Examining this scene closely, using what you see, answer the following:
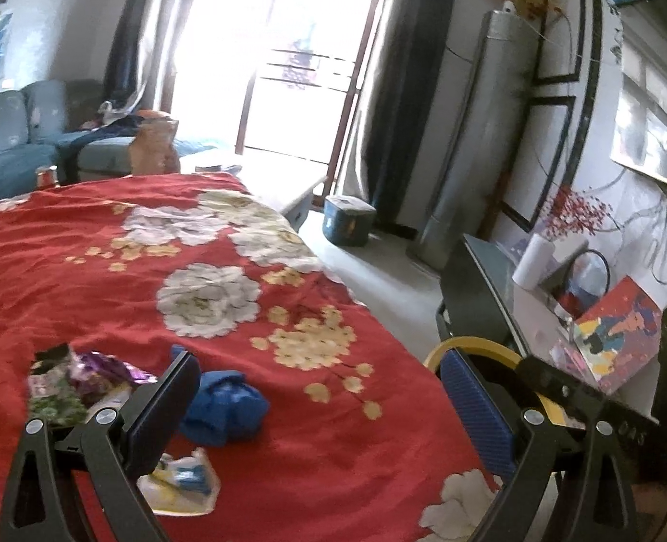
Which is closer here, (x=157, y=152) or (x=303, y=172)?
(x=157, y=152)

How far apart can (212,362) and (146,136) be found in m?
0.871

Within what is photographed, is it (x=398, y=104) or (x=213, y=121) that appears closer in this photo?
(x=398, y=104)

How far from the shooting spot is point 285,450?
6.89 inches

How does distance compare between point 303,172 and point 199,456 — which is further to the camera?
point 303,172

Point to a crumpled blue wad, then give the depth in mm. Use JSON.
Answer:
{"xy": [226, 411], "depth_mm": 161}

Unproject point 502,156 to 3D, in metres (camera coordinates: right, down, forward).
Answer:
(1.051, -0.700, 1.514)

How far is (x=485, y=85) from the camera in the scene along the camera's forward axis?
1305 mm

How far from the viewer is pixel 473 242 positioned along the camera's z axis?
3.937ft

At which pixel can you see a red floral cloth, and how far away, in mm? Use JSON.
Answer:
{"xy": [77, 281], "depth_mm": 230}

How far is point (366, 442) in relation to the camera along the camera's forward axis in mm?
194

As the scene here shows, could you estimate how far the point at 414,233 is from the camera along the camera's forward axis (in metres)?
2.136

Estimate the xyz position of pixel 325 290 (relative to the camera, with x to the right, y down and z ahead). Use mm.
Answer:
(-9, 23, 339)

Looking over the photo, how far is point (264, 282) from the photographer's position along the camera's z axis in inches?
12.63

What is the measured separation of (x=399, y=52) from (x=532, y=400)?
75.04 inches

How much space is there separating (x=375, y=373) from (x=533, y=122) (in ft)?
6.281

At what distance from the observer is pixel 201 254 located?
334 millimetres

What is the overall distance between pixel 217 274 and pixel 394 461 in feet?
0.851

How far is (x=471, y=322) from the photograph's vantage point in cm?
96.6
